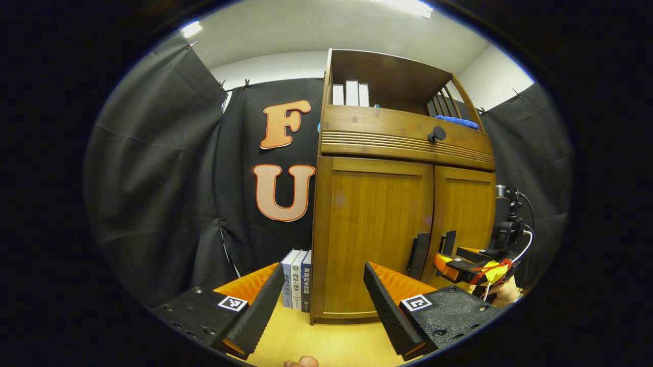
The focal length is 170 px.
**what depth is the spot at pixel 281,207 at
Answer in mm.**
792mm

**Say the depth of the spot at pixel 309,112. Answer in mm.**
799mm

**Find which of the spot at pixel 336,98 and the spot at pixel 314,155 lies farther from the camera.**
the spot at pixel 314,155

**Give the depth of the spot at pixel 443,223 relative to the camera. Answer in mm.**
323mm

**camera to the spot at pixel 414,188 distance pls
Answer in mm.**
336mm

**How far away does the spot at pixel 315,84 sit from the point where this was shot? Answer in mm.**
827mm

